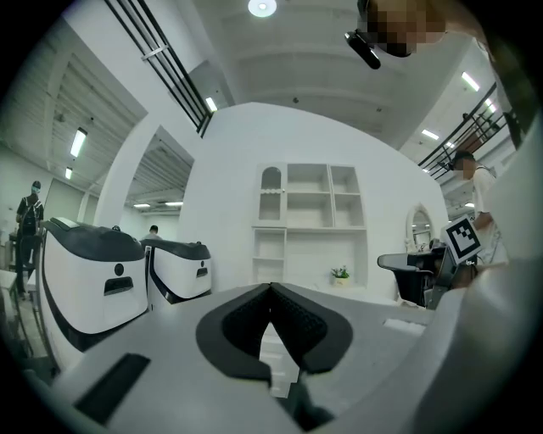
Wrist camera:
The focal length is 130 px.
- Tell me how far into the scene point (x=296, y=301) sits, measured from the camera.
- 0.074 m
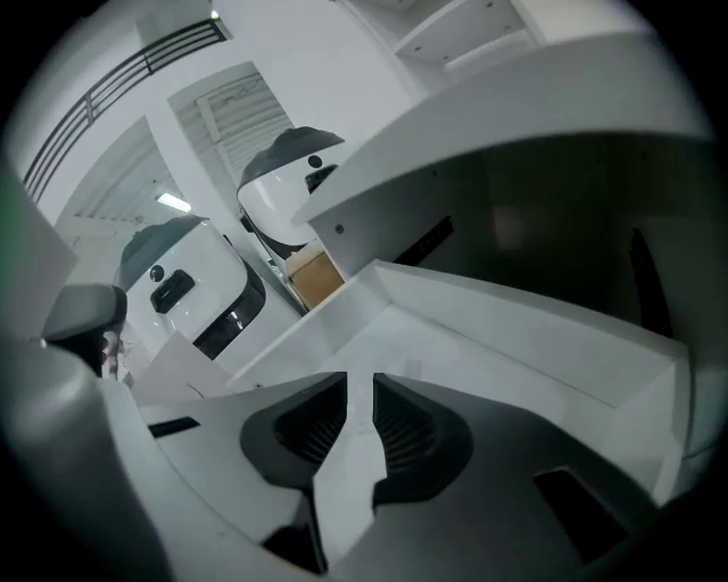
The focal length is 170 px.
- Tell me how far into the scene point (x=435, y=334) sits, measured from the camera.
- 0.207 m
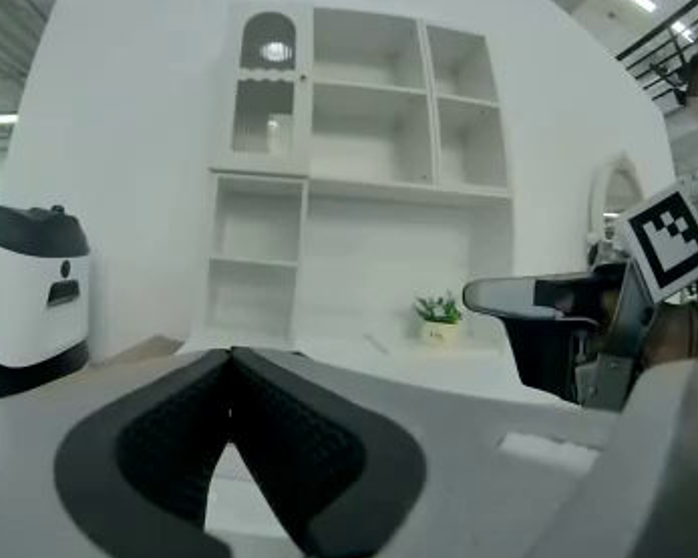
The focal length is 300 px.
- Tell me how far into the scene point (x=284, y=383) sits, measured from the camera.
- 0.091 m
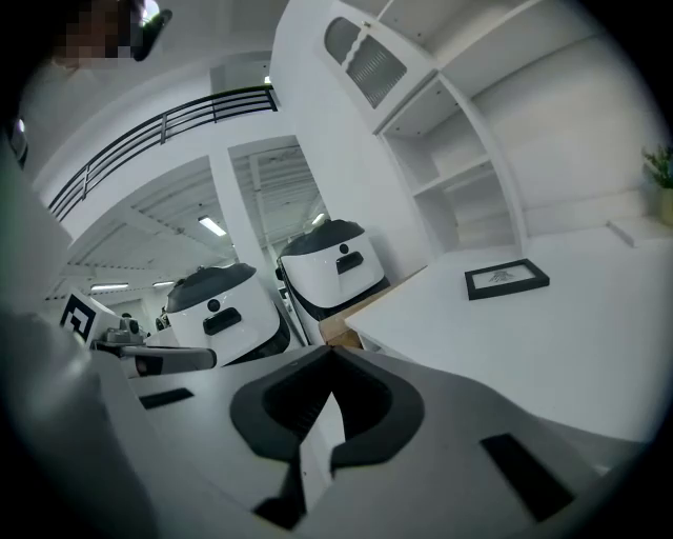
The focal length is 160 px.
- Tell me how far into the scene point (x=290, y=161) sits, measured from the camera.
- 2.439 m
